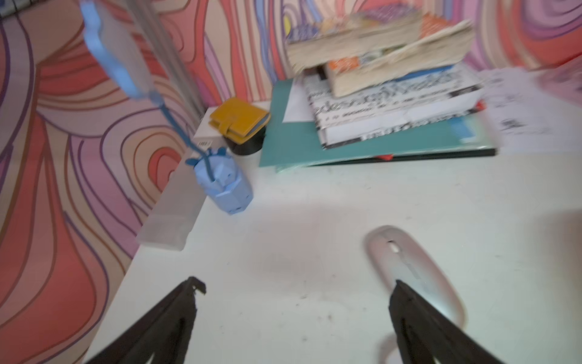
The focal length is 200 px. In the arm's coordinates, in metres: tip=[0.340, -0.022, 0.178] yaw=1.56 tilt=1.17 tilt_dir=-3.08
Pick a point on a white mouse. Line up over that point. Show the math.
White mouse: pixel (401, 261)
Going straight down, the gripper lands at: (318, 331)
Offset right in the picture ≈ 0.103 m
Offset up in the picture ≈ 0.060 m
Picture right, in the arm's axes = (cos(yaw), sin(yaw)) = (cos(1.56), sin(1.56)) = (0.011, 1.000)
Picture up, in the arm's axes = (-sin(yaw), cos(yaw)) = (-1.000, 0.011)
Move = offset right × picture right + offset up × picture up = 0.103 × (0.011, 1.000) + 0.060 × (-1.000, 0.011) = (-0.059, 0.104) m
Target = tip + move = (0.340, -0.022) + (-0.059, 0.104) = (0.281, 0.082) m
Length of the move = √((-0.059)² + 0.104²) = 0.120 m
Lined up before the move (within 0.02 m)? 0.120 ≥ 0.02, so no
